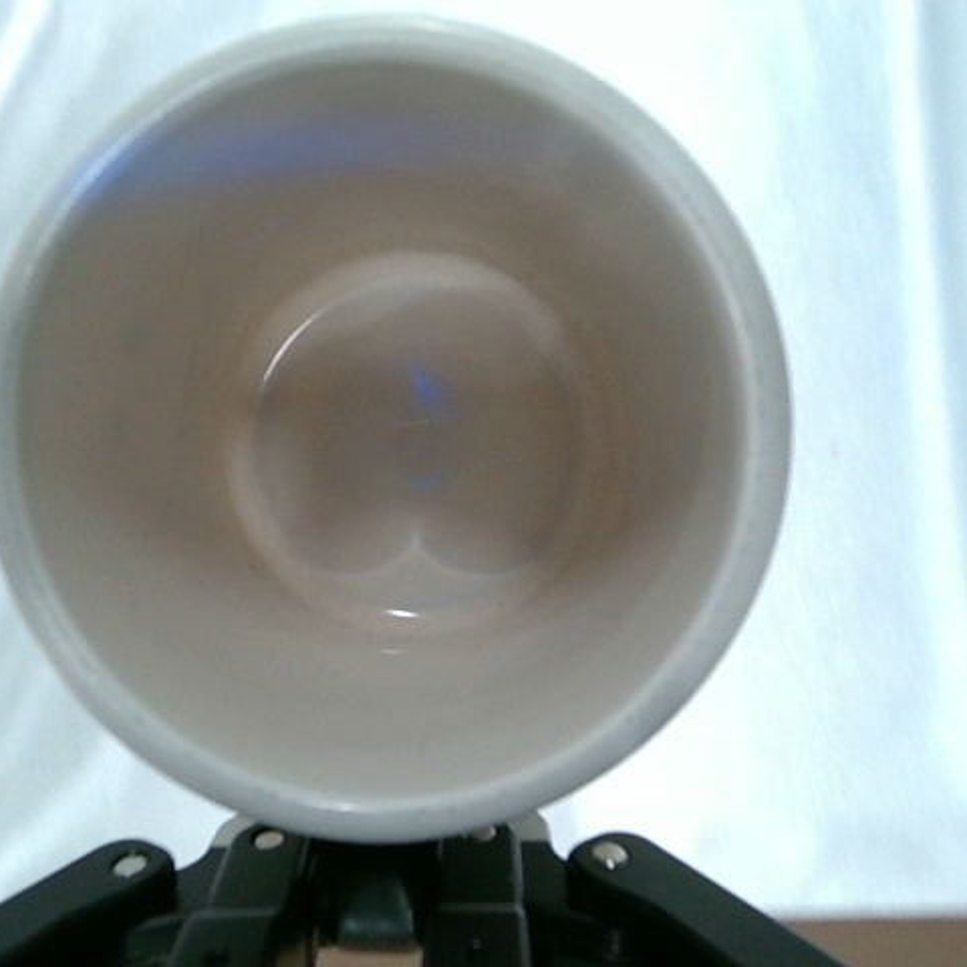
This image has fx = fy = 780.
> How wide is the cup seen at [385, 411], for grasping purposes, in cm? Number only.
10
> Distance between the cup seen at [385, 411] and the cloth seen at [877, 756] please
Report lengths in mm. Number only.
199
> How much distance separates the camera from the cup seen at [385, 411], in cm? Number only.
18
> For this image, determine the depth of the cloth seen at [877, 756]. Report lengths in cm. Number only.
25
